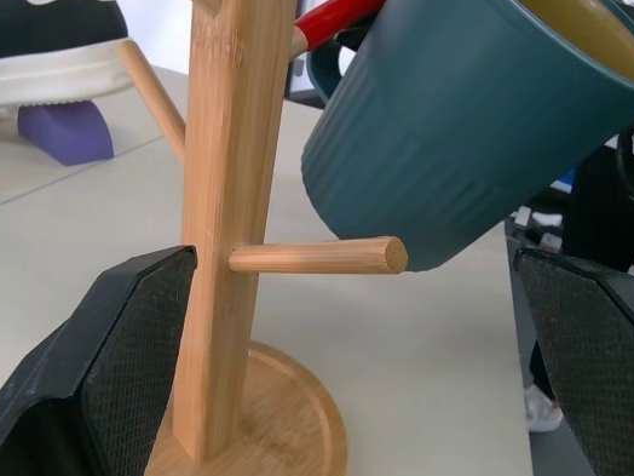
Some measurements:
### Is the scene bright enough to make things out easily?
Yes, the scene is brightly lit and the main objects are easy to make out.

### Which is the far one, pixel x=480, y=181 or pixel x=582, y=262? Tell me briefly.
Ranking pixel x=480, y=181 and pixel x=582, y=262 by depth, the farther comes out as pixel x=480, y=181.

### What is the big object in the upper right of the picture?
It is a dark teal mug, tilted at an angle.

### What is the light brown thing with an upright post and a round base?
It is a wooden mug stand with pegs sticking out of its post.

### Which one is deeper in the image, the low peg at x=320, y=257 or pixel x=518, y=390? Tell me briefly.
Of pixel x=518, y=390 and the low peg at x=320, y=257, the camera is farther from pixel x=518, y=390.

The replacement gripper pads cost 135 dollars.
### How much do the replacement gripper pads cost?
The replacement gripper pads cost 135 dollars.

